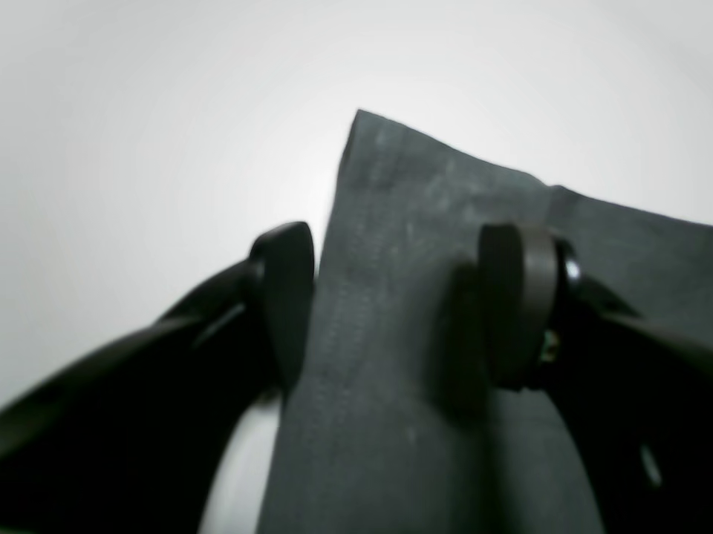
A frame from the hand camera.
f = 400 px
The spot at (106, 219) has a depth from the camera of 12.3cm.
The camera sees the spot at (235, 57) at a depth of 13.8cm.
In this image, the depth of the spot at (125, 69) is roughly 13.4cm.
Looking through the camera, the spot at (10, 260) is about 11.9cm away.
The spot at (115, 308) is at a depth of 11.8cm.
The distance from the camera to the spot at (108, 280) is 11.9cm.
